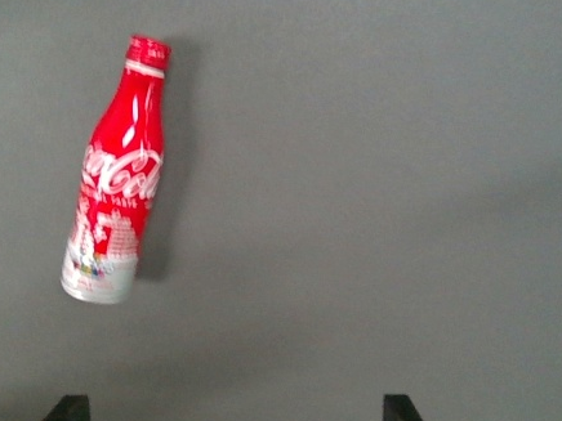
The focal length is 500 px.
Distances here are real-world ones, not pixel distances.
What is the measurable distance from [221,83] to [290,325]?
200 mm

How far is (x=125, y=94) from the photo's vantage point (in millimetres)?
325

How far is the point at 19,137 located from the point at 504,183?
37.1 centimetres

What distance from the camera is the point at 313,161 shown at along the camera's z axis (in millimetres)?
380

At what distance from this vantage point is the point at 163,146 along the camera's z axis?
1.220 feet

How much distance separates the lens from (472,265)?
1.326 feet

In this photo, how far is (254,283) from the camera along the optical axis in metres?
0.399

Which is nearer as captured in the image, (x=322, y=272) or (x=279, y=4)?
(x=279, y=4)

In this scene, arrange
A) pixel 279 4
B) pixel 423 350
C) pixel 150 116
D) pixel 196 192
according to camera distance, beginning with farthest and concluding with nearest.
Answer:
pixel 423 350 > pixel 196 192 > pixel 279 4 > pixel 150 116

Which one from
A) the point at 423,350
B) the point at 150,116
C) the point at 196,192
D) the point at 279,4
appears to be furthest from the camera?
the point at 423,350

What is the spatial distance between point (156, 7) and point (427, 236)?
265mm

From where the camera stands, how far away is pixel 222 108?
1.209ft

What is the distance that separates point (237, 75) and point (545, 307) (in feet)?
1.026

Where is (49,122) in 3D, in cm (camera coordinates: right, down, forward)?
(-17.2, -6.5, 36.5)

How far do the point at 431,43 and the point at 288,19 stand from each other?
0.104 m

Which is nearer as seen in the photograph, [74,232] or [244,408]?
[74,232]

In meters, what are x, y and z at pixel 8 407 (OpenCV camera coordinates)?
(-0.238, 0.172, 0.415)

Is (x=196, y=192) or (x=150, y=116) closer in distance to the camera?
(x=150, y=116)

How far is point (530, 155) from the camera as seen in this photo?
387 mm

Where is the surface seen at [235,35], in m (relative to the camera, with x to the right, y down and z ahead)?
(-0.033, -0.125, 0.358)

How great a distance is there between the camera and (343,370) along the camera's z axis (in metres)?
0.420

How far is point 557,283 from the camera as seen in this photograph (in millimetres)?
411

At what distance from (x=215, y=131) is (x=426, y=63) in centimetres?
16.1
